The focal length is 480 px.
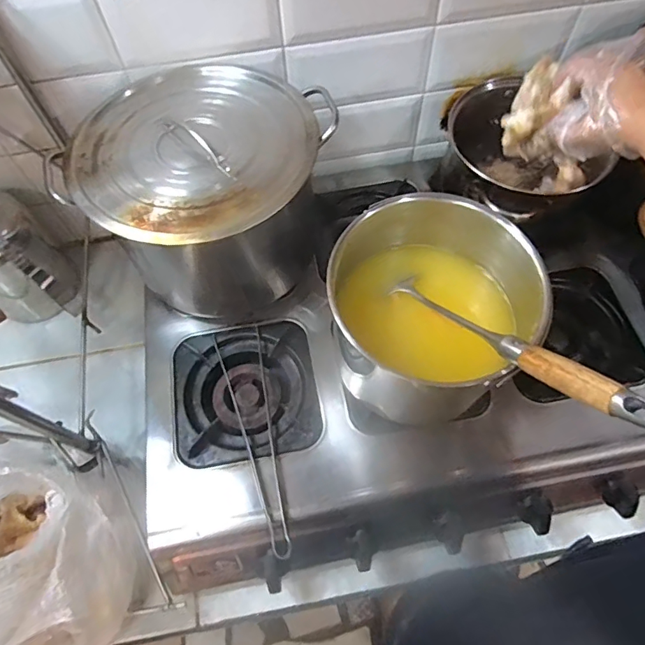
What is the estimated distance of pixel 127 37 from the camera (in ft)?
1.86

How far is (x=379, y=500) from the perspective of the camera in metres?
0.57

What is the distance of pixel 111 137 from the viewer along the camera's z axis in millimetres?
556

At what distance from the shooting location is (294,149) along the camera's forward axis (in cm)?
53.8

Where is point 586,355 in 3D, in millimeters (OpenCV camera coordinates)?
(353, 45, 648)

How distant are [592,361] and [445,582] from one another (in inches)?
13.48

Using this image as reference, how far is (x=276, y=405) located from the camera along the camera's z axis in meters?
0.63

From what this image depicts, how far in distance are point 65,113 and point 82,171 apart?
0.564ft

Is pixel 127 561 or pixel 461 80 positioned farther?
pixel 461 80

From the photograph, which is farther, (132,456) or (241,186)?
(132,456)

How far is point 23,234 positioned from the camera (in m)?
0.69

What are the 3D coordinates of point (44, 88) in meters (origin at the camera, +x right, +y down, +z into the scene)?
(-0.346, -0.292, 0.601)

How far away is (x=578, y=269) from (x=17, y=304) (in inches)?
33.18

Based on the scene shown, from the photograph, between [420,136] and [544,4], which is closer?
[544,4]

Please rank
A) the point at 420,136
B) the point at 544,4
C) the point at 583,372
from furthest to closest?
the point at 420,136, the point at 544,4, the point at 583,372

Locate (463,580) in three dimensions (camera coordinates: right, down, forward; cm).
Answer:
(16.7, 30.7, 57.5)

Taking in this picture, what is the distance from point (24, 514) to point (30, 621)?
187mm

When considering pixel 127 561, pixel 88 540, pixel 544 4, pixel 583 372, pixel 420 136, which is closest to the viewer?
pixel 583 372

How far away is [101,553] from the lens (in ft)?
1.63

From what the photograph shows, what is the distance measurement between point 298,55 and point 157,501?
1.908ft

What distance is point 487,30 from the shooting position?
0.64 m

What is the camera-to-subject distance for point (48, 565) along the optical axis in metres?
0.42

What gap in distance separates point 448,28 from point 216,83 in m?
0.31
